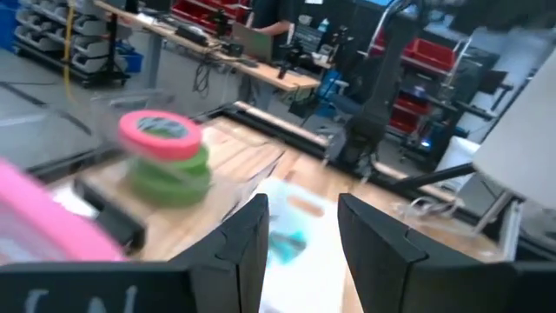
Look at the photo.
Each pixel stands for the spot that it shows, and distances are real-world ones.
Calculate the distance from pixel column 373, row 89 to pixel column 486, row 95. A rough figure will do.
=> Somewhere around 4839 mm.
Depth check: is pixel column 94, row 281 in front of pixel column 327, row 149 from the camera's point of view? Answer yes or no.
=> yes
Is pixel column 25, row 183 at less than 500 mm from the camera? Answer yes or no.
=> yes
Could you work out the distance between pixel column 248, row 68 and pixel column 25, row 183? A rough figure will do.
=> I'd say 2010 mm.
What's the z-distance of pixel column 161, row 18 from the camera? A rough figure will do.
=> That's 2648 mm.
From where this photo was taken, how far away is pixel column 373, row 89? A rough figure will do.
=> It's roughly 668 mm from the lens.
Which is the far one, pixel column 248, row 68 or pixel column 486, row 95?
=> That's pixel column 486, row 95.
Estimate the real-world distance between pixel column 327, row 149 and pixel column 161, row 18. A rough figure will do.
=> roughly 2607 mm
